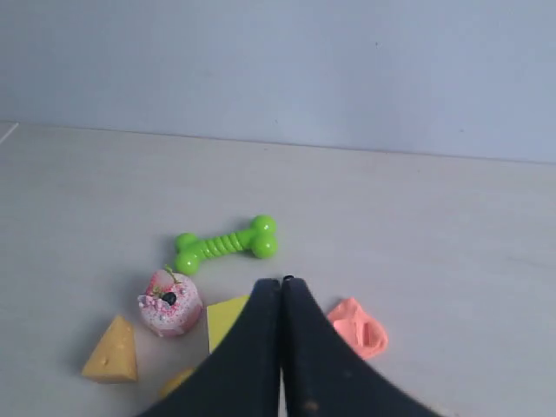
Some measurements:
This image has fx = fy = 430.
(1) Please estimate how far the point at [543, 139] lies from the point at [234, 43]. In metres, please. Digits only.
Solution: 0.388
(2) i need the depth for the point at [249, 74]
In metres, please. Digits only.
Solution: 0.584
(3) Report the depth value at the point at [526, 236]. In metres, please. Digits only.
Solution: 0.477
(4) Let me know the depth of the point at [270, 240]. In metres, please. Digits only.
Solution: 0.532
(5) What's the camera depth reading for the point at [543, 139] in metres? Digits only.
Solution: 0.499
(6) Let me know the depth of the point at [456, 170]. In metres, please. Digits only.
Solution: 0.558
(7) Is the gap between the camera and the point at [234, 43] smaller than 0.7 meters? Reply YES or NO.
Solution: YES.
